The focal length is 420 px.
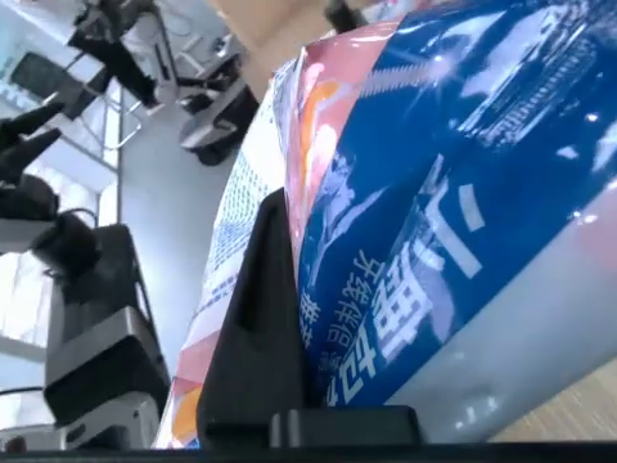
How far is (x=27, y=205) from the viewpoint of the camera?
1.768ft

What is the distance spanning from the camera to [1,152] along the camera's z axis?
0.492m

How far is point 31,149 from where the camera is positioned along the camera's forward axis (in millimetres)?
489

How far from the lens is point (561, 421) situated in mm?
326

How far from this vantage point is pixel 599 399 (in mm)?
320

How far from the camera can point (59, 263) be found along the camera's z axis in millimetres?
576

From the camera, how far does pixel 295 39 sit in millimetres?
884

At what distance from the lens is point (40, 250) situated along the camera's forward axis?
561 millimetres

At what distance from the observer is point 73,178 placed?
9.409 feet
